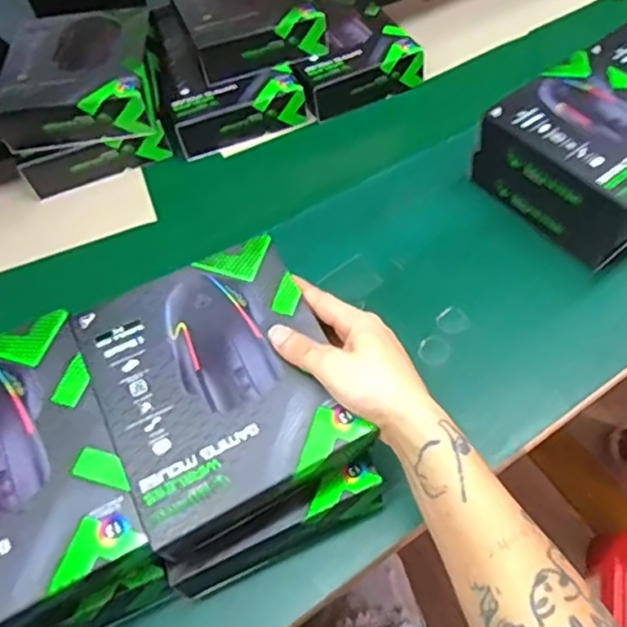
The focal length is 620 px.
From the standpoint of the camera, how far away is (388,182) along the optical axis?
69.8cm

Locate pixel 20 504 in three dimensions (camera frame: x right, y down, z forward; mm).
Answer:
(-177, 116, 427)

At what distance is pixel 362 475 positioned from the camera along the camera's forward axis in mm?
469

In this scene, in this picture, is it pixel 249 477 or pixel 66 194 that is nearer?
pixel 249 477

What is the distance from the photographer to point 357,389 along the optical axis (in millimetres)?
422

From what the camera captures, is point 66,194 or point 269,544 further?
point 66,194

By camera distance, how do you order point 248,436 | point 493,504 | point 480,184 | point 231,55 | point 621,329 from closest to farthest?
point 493,504
point 248,436
point 621,329
point 480,184
point 231,55

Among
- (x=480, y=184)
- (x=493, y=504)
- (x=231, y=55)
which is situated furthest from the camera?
(x=231, y=55)

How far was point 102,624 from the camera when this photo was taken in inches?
18.93

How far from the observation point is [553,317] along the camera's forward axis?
1.883 ft

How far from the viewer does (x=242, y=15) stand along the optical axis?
0.760 meters

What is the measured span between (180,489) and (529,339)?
330mm

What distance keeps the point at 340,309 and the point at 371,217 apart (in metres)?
0.230

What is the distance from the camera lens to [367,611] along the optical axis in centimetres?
63.7

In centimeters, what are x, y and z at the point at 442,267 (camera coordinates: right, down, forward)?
(13.5, -4.8, 62.9)

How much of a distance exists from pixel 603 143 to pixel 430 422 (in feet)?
1.106

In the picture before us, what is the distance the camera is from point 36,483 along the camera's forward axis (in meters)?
0.431

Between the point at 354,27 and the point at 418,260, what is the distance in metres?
0.370

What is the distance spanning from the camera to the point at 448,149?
0.720 meters

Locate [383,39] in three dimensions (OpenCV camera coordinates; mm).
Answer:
(91, -354, 777)

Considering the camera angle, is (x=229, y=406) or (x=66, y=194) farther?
(x=66, y=194)

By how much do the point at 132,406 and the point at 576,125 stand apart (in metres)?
0.465

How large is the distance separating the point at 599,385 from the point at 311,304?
269 millimetres
